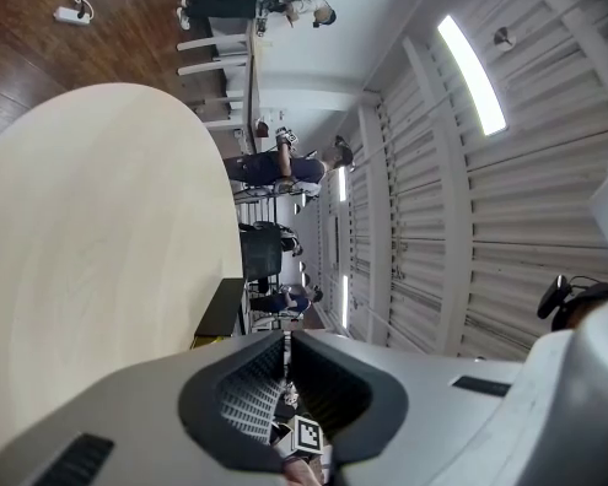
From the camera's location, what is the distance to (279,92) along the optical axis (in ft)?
8.264

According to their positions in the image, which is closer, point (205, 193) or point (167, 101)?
point (167, 101)

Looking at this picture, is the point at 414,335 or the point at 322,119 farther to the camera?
the point at 322,119

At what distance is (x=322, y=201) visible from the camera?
3874mm

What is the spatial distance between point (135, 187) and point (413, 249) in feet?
9.929

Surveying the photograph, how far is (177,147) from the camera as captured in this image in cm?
27.0

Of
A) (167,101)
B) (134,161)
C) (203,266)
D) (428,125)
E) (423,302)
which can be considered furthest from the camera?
(423,302)

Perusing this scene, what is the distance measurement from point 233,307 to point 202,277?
4.19 inches

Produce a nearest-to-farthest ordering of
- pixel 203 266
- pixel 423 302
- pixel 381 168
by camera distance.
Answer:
pixel 203 266
pixel 423 302
pixel 381 168

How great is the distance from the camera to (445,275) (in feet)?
5.889

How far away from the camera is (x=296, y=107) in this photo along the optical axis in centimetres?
291.2

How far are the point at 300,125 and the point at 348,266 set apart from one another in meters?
3.218

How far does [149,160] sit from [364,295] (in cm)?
371.1

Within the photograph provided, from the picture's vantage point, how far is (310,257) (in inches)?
154.42

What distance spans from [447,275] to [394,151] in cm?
204.6

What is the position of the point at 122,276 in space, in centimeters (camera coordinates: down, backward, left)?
(4.2, -15.5, 20.8)

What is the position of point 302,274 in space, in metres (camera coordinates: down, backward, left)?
(0.656, -3.850, 0.018)

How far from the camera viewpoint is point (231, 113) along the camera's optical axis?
2.786 meters

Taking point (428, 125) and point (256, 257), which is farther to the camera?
point (428, 125)

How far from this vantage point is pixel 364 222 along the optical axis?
136.45 inches

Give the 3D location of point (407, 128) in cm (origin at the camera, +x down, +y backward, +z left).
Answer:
(-166.3, -231.4, -155.4)

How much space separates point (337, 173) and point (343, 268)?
2.026m

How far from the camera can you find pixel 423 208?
231.9 cm
